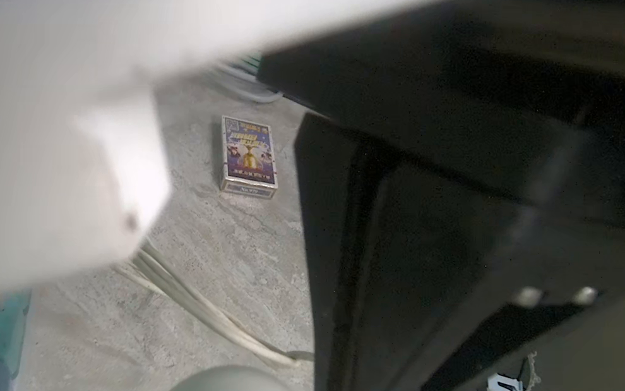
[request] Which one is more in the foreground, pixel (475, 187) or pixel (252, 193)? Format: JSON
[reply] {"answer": "pixel (475, 187)"}
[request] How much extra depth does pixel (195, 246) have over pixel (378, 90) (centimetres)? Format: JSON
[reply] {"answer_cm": 31.0}
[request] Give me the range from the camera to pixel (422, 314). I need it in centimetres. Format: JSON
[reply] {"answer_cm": 7.6}
